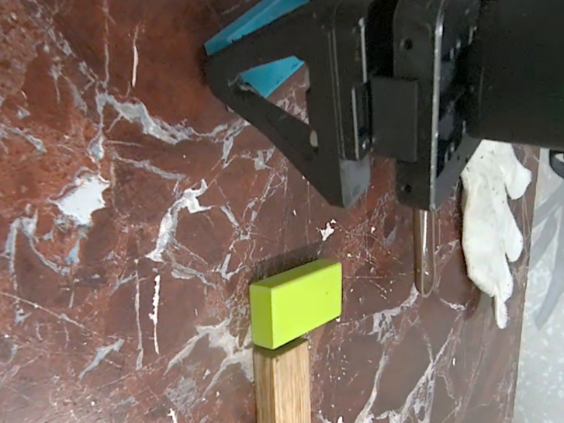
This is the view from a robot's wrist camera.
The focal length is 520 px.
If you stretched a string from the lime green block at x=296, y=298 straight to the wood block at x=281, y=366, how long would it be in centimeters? 3.3
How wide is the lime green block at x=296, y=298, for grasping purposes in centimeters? 3.4
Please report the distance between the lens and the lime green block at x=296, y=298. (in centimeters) 26.6
